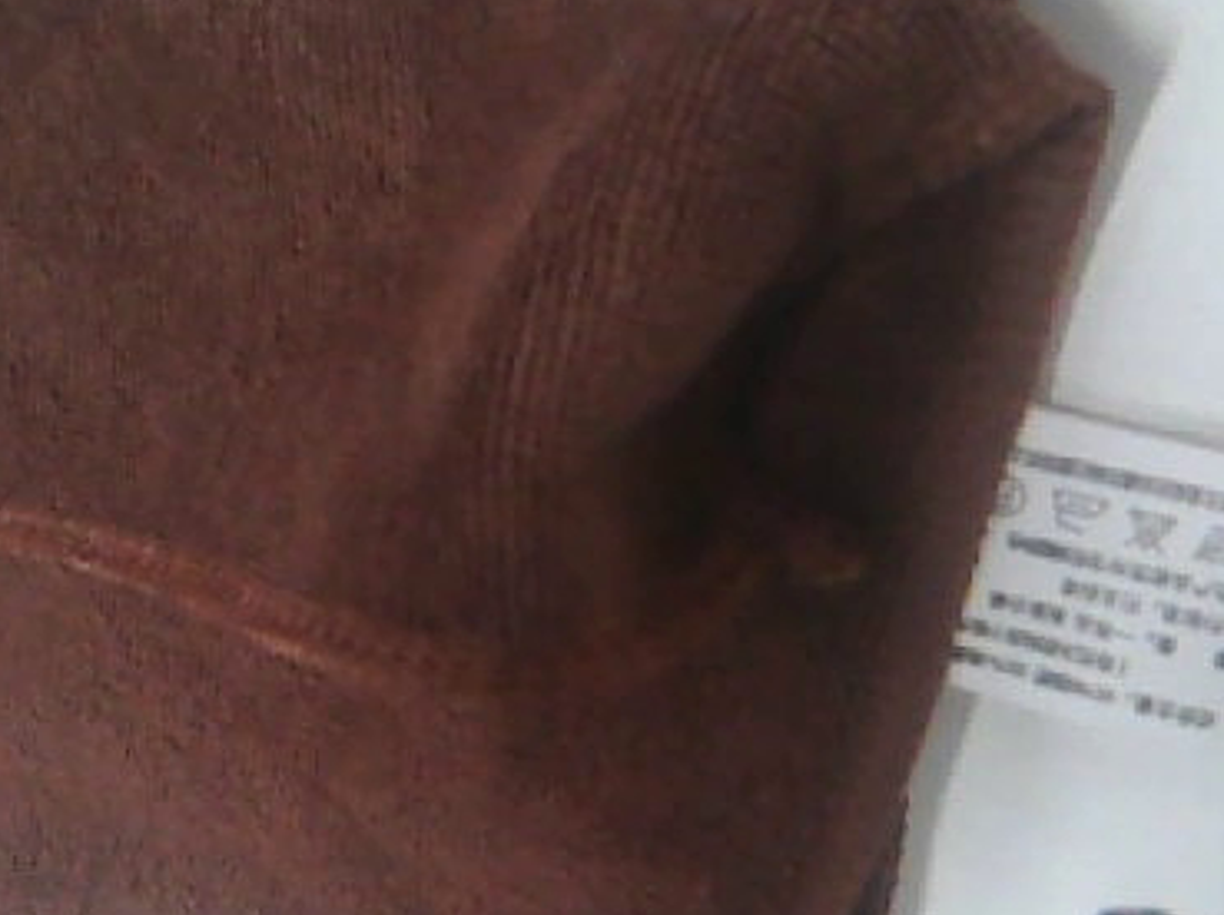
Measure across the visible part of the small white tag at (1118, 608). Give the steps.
True size ≈ 2.5 cm
Opposite edges: (1091, 716), (1163, 433)
Size in pixels = √((1163 − 1091)² + (716 − 433)²) = 292 px
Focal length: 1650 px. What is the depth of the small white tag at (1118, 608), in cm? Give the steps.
Depth = focal length × true size ÷ size in pixels = 1650 × 2.5 ÷ 292 = 14.1 cm
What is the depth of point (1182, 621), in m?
0.14
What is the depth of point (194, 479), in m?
0.17
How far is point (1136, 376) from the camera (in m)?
0.14
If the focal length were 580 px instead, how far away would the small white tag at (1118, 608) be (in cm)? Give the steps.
Depth = focal length × true size ÷ size in pixels = 580 × 2.5 ÷ 292 = 5.0 cm
